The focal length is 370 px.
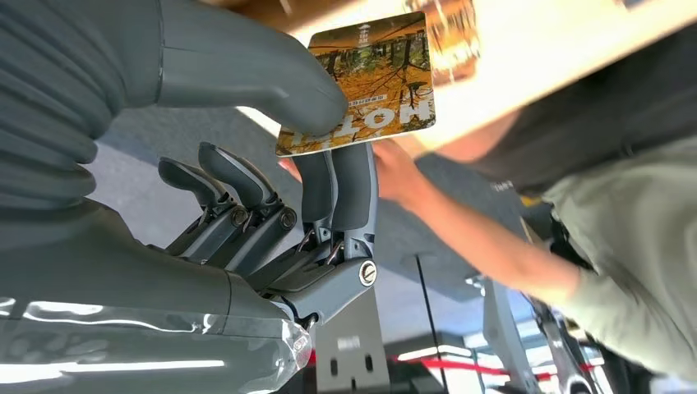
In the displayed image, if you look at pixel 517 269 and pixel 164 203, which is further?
pixel 164 203

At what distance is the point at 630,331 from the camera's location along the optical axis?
0.611m

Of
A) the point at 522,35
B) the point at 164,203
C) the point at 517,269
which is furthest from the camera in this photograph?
the point at 164,203

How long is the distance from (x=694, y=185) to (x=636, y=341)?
0.321 m

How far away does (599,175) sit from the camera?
2.673 feet

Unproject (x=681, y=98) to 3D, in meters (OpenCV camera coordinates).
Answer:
(0.638, -0.187, 0.698)

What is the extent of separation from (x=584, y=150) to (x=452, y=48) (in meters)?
0.558

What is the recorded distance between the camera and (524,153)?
2.571ft

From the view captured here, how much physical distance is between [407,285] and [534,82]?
8.368 ft

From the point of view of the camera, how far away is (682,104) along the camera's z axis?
70.6 cm

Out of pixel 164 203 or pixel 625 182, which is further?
pixel 164 203

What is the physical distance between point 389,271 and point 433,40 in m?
2.374

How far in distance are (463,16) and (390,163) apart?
20.7cm

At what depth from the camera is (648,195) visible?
0.719m

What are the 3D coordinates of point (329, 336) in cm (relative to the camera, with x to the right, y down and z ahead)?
(-5.4, 39.1, 102.4)

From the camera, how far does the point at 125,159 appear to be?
1.531 meters

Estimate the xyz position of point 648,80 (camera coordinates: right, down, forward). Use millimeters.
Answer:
(559, -216, 677)

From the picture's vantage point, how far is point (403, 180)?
526mm

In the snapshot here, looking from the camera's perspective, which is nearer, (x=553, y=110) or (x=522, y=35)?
(x=522, y=35)

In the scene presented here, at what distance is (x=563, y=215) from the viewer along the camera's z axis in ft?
2.938

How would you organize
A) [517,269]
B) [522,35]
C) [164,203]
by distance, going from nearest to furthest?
[522,35] → [517,269] → [164,203]

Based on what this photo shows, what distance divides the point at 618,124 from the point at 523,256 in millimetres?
378

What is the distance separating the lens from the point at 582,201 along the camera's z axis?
83.5 centimetres
